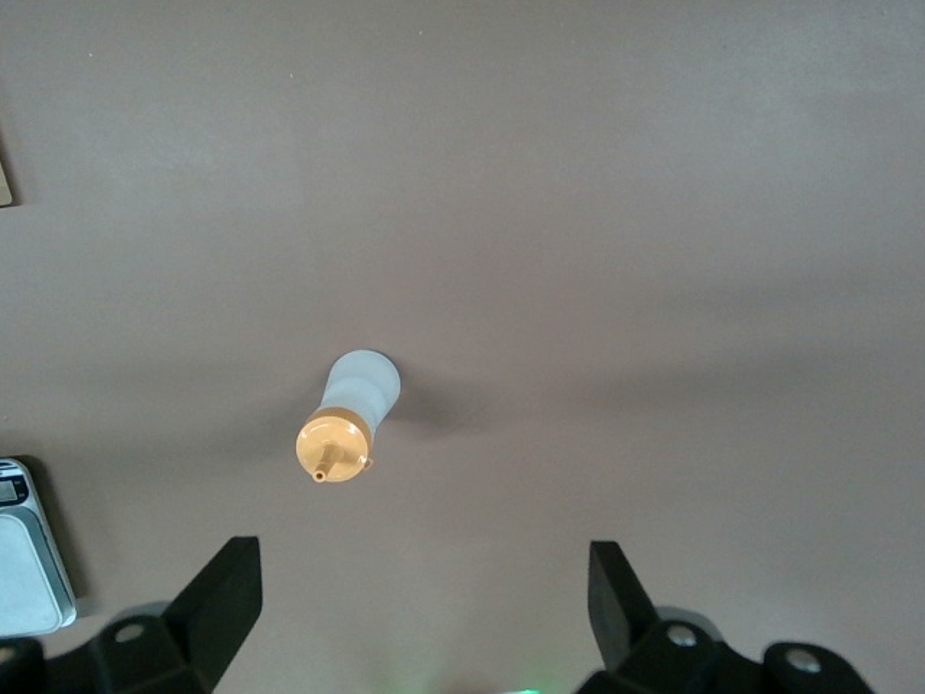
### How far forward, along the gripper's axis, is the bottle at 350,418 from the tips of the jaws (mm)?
249 millimeters

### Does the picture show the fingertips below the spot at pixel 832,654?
No

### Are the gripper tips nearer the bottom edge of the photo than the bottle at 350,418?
Yes

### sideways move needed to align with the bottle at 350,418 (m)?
Left by 0.072 meters

